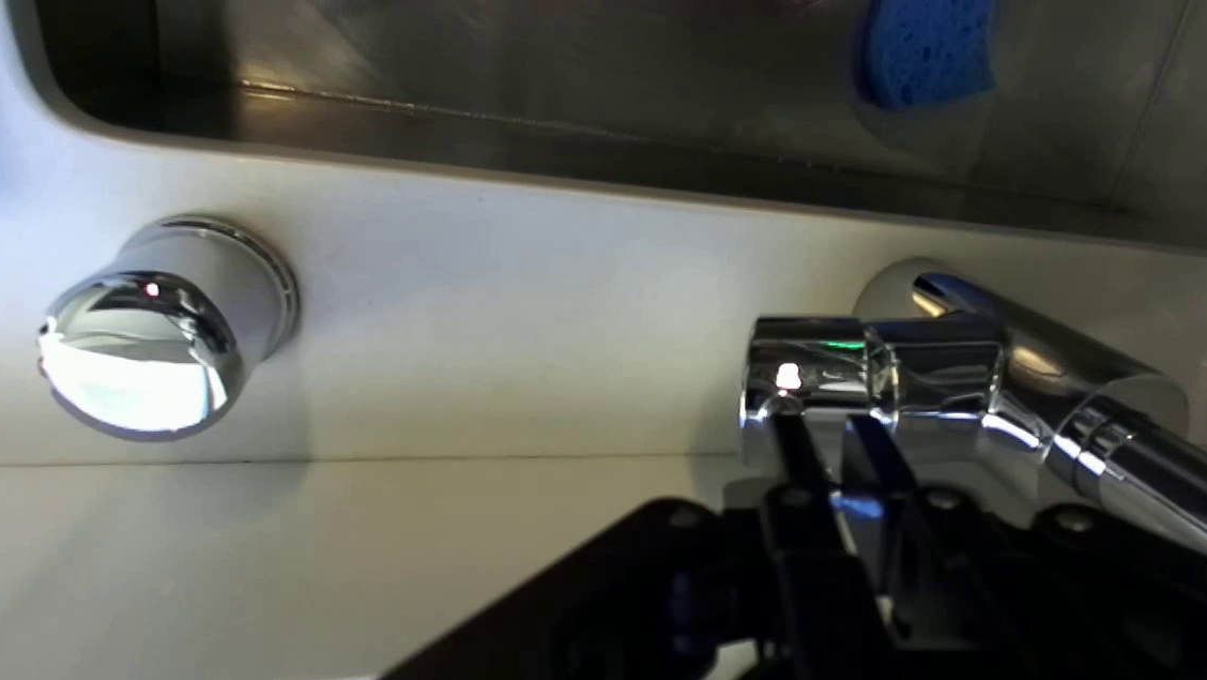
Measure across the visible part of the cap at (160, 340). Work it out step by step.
Actual size ≈ 6.9 cm
Endpoints: (70, 414), (274, 248)
Apparent size = √((274 - 70)² + (414 - 248)²) = 263 px
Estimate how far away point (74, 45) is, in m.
0.230
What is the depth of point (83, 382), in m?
0.174
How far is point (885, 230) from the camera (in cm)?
29.4
